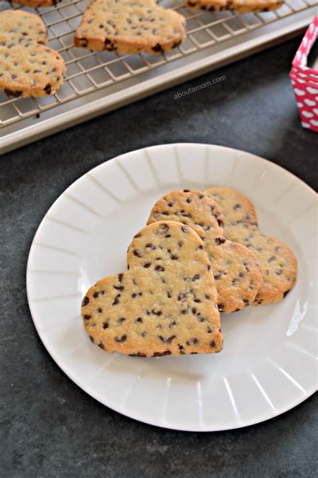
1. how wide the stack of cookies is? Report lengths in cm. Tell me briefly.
Best guess: 12.3 centimetres.
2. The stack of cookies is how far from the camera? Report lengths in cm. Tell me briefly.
I'd estimate 52.7 centimetres.
